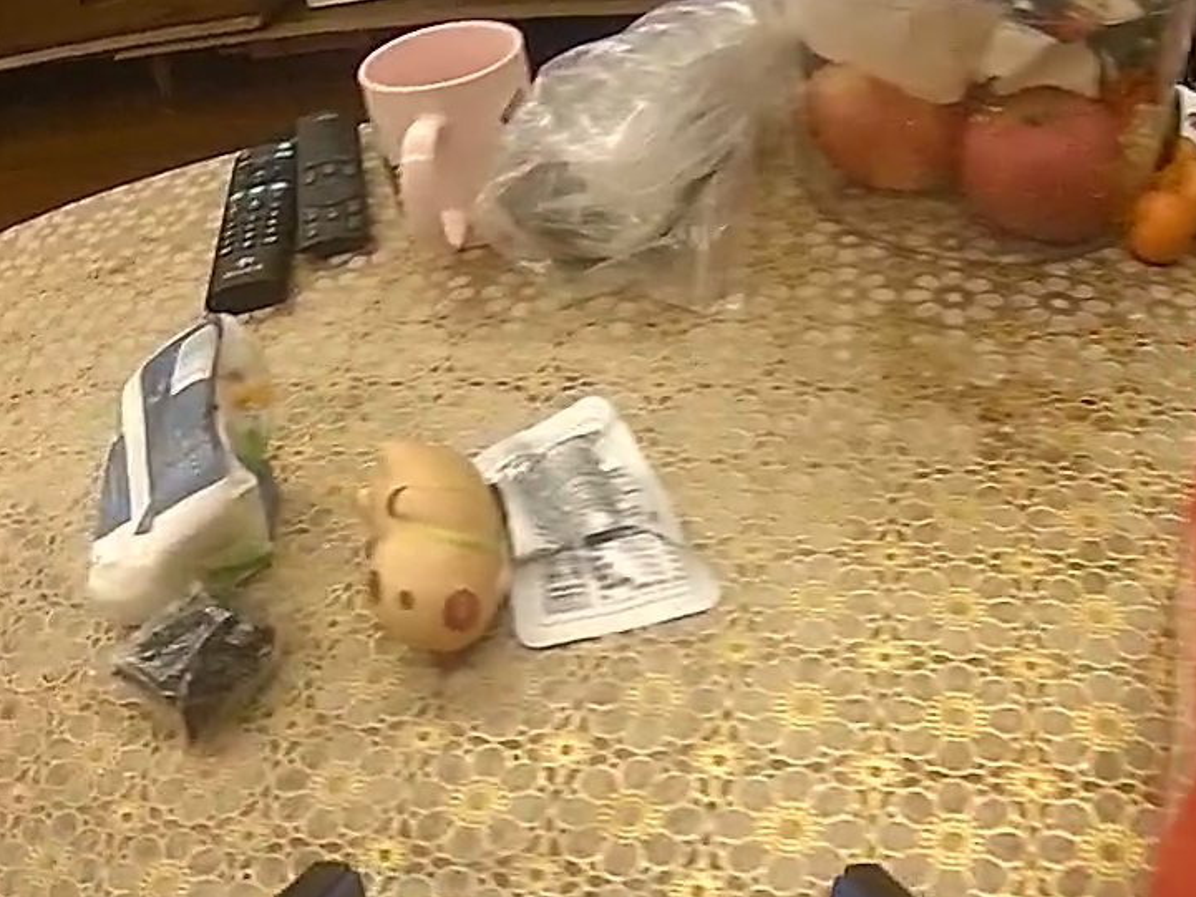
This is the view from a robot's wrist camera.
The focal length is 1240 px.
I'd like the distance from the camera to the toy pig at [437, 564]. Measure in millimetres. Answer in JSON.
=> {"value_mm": 401}
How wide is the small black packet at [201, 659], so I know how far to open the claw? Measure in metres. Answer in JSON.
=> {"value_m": 0.042}
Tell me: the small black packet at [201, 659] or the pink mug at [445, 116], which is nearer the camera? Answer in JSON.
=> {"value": "small black packet"}
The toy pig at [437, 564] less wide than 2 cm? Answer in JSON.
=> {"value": false}
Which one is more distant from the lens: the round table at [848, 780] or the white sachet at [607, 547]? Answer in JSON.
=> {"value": "white sachet"}
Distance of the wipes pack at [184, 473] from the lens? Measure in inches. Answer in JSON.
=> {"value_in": 16.7}
